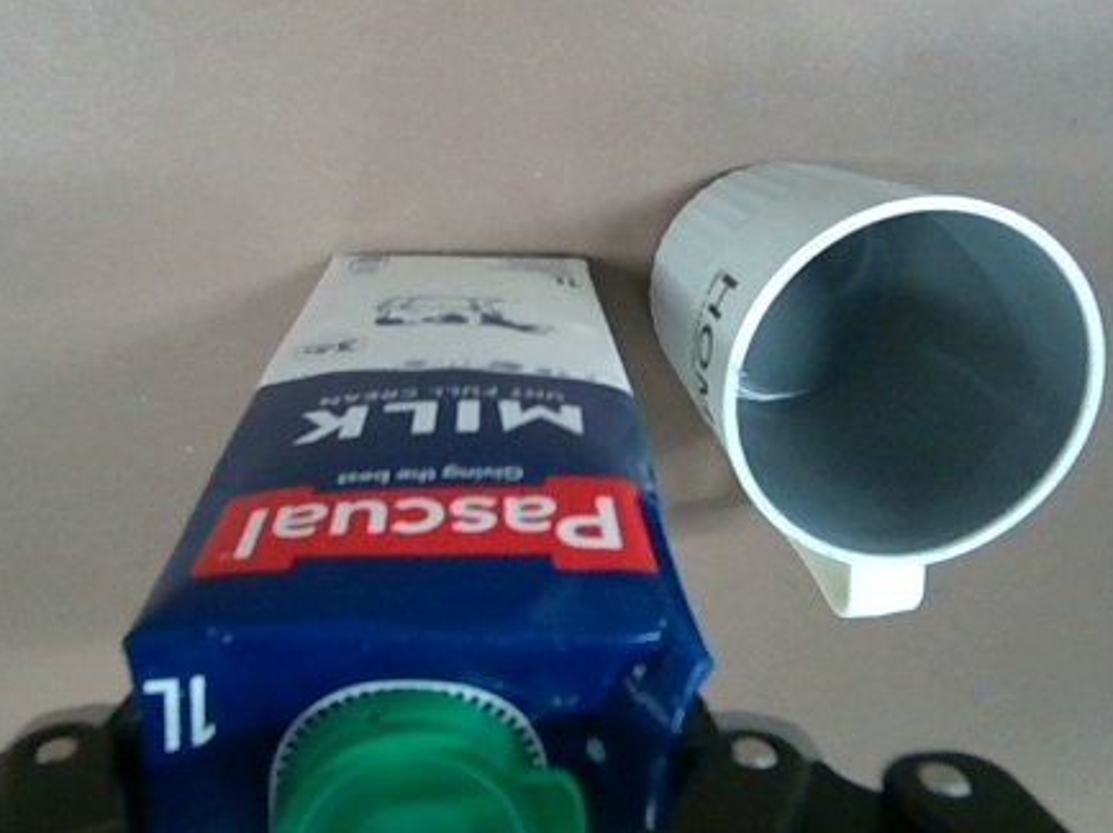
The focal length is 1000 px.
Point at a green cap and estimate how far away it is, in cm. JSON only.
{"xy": [416, 808], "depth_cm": 10.4}
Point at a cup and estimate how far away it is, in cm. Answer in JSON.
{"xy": [883, 347], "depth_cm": 29.4}
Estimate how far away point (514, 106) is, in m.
0.286
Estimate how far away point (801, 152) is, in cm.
29.3
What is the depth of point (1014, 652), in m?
0.338
